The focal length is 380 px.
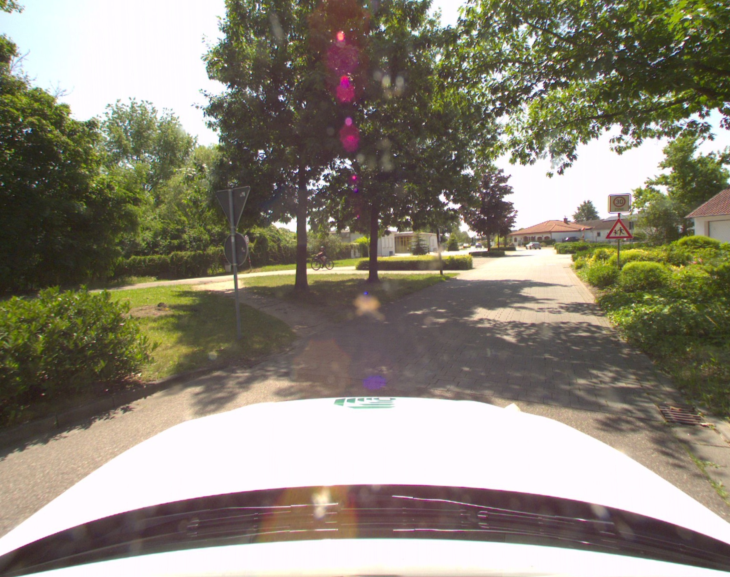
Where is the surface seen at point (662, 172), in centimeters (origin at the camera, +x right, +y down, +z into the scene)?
(2472, -958, 3138)

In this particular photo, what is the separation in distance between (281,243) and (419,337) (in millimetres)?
26195

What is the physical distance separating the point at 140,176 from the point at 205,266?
7840 mm

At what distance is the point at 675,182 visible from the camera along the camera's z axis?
28.9 metres

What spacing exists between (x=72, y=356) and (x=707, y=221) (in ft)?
109

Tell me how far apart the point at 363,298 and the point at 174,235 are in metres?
20.4

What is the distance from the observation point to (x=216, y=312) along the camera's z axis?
9757 millimetres

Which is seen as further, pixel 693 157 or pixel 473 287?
pixel 693 157

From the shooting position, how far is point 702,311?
618 centimetres

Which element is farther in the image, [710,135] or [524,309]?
[710,135]

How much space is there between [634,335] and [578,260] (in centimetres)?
1533

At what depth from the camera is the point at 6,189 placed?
1290 cm

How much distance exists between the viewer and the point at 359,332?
24.1 ft

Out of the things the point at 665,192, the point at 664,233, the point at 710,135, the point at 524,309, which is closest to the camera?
the point at 524,309

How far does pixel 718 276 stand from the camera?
26.0 ft

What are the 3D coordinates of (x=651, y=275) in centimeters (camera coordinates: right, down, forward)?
(785, -37, 1058)

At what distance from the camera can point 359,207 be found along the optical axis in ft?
47.2

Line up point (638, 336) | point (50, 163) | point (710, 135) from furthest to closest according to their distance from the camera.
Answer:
point (50, 163) > point (710, 135) > point (638, 336)

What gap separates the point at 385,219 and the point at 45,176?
13300mm

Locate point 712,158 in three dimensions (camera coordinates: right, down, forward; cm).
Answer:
(2604, -969, 2823)

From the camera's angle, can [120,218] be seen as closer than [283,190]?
No

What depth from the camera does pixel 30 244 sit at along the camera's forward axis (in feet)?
49.0

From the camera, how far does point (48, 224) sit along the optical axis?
1524 cm
